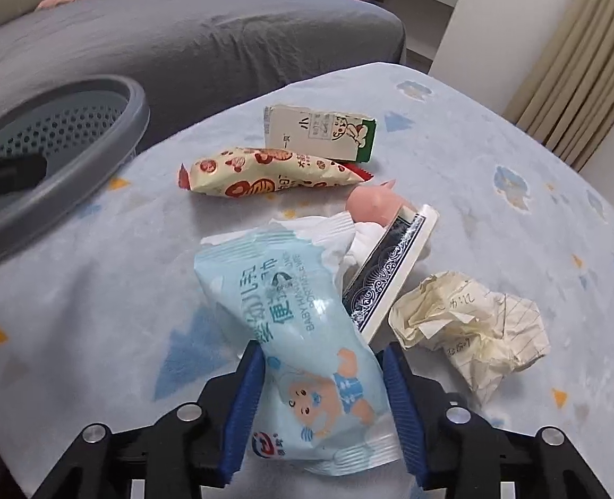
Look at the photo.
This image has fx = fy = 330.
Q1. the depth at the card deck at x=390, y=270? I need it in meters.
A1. 0.153 m or so.

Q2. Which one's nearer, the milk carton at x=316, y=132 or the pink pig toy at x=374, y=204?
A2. The pink pig toy sits closer.

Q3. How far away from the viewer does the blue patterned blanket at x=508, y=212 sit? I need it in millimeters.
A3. 272 mm, roughly.

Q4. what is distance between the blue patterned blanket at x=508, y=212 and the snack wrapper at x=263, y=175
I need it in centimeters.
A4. Around 23.2 cm, point to point.

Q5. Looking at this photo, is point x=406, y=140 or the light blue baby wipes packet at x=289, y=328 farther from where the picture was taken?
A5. Probably point x=406, y=140.

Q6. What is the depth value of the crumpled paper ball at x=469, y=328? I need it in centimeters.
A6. Roughly 14.5 cm from the viewpoint.

